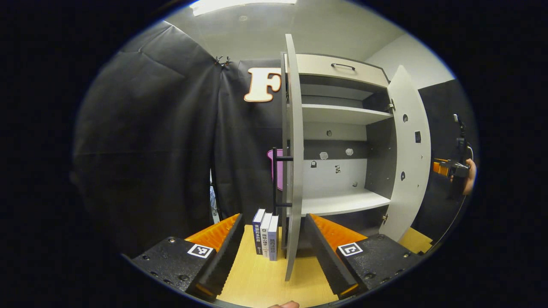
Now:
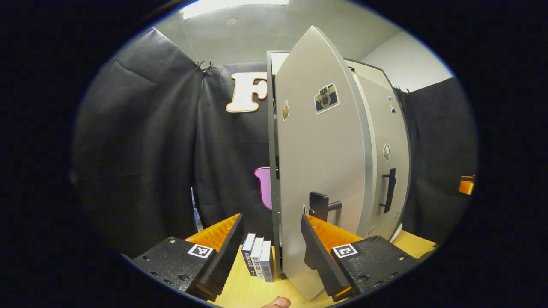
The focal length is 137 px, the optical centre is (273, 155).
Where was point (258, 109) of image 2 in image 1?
[272, 99]
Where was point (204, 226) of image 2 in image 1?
[217, 205]
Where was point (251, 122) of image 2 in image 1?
[266, 110]
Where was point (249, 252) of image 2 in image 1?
[259, 224]
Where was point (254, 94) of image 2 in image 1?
[268, 86]
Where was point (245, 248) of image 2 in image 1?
[255, 220]
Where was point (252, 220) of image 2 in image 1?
[262, 198]
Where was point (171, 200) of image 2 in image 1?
[193, 176]
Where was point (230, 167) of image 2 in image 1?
[246, 150]
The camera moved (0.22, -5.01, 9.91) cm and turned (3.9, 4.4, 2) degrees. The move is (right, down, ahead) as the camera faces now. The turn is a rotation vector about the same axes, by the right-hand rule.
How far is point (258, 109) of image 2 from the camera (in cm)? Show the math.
In image 1: (272, 99)
Lens distortion: too large to triangulate
Depth ≈ 68.2 cm
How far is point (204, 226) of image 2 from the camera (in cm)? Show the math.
In image 1: (217, 205)
Lens distortion: too large to triangulate
Depth ≈ 62.6 cm
